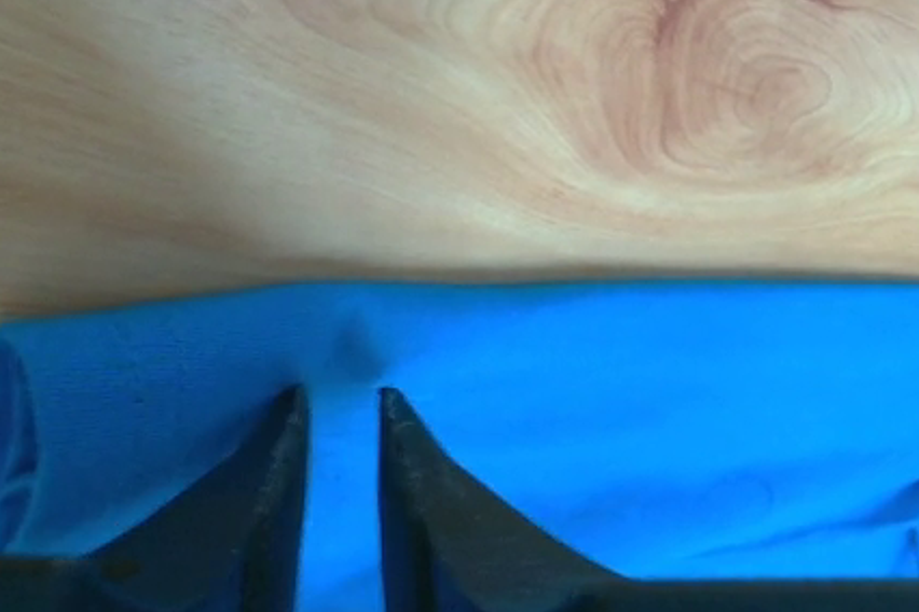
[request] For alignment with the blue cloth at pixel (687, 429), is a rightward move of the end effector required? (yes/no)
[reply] Yes
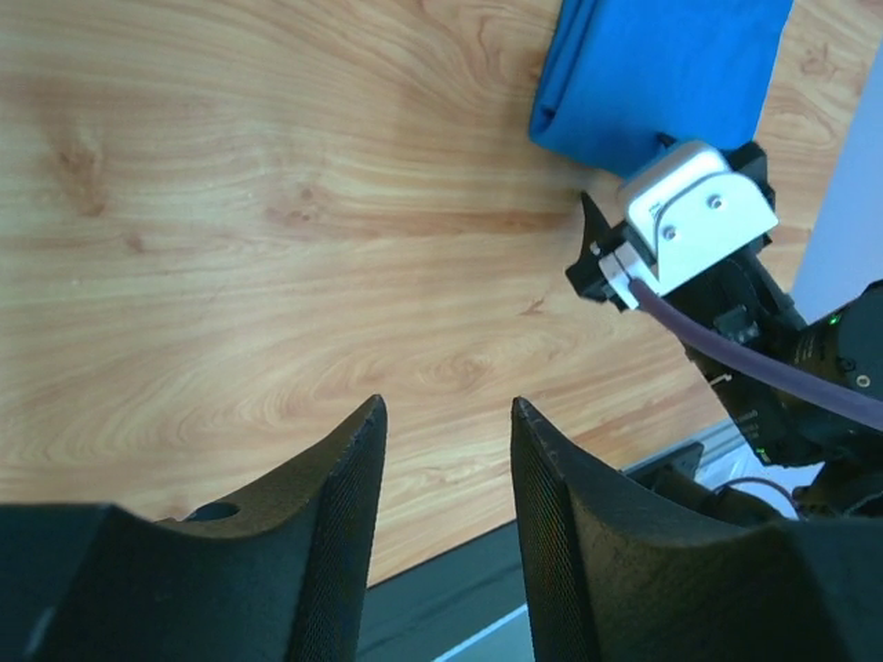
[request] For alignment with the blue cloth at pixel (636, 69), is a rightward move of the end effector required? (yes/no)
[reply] Yes
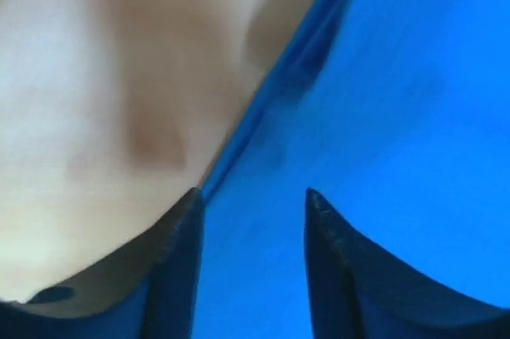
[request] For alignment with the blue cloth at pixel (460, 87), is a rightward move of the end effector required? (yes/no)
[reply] Yes
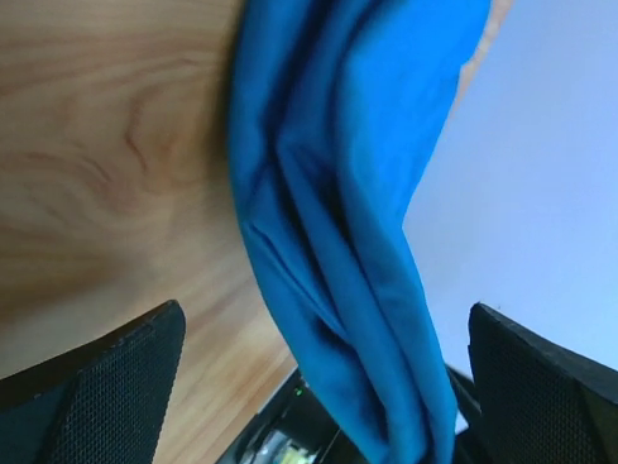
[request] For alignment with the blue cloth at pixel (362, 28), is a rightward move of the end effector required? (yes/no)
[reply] Yes
